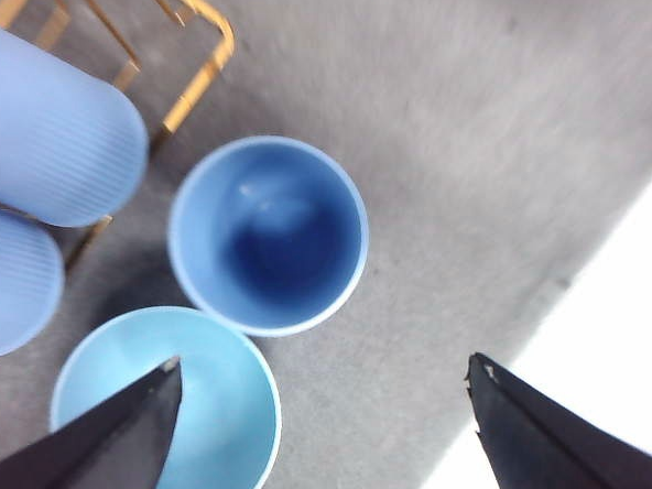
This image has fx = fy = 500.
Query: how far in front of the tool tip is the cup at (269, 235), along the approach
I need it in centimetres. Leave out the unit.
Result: 19.7
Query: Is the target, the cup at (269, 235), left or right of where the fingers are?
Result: left
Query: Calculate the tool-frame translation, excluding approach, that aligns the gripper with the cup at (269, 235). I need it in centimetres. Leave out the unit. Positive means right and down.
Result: (-3.8, 3.1)
